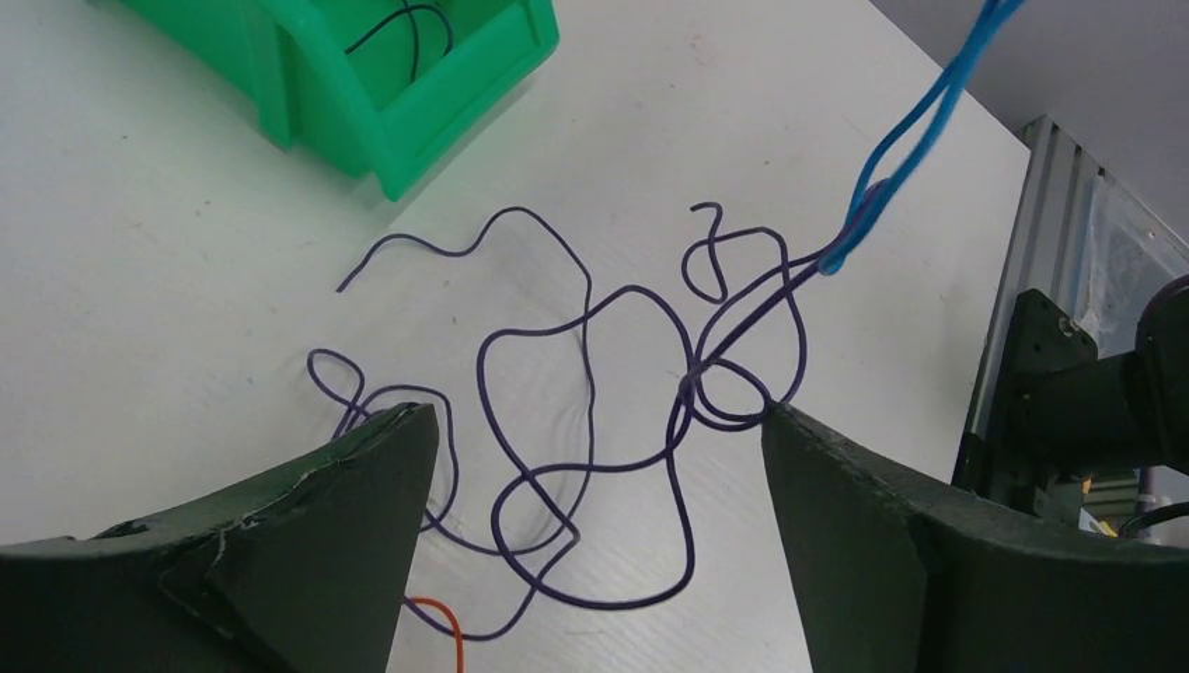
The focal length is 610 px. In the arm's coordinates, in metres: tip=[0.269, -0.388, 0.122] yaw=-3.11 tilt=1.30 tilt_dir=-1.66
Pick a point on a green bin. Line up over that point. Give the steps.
Green bin: pixel (377, 118)
Going straight down, the gripper lands at: (495, 484)
Gap right in the picture ≈ -0.064 m
Gap up in the picture ≈ 0.111 m
Picture right, in the arm's axes = (cos(yaw), sin(yaw)) = (cos(-3.11), sin(-3.11)) = (-1.000, -0.032)
Picture up, in the arm's axes = (-sin(yaw), cos(yaw)) = (0.032, -1.000)
Move = gap right * picture right + gap up * picture up = -0.064 * (-1.000, -0.032) + 0.111 * (0.032, -1.000) = (0.068, -0.109) m
Target = tip + move = (0.269, -0.388) + (0.068, -0.109) = (0.337, -0.497) m
Distance to move = sqrt(0.068^2 + (-0.109)^2) = 0.128 m
Already lined up (within 0.02 m)? 0.128 >= 0.02, so no
